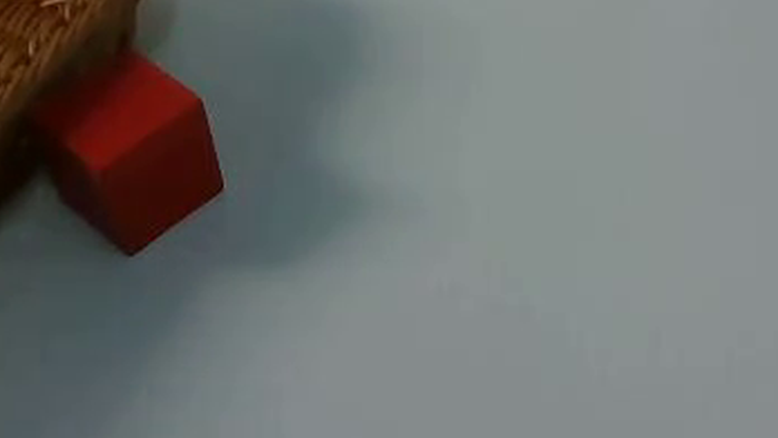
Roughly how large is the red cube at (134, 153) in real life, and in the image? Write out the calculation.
True size ~ 6.5 cm
Endpoints: (83, 76), (178, 219)
Size in the image = sqrt((178 - 83)**2 + (219 - 76)**2) = 172 px
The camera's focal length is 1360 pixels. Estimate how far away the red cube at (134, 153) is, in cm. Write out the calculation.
Distance = focal length * true size / size in the image = 1360 * 6.5 / 172 = 51.4 cm
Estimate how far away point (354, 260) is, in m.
0.508
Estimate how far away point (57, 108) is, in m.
0.506
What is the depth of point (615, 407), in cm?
45.1
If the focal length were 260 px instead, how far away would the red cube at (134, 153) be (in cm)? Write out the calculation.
Distance = focal length * true size / size in the image = 260 * 6.5 / 172 = 9.8 cm
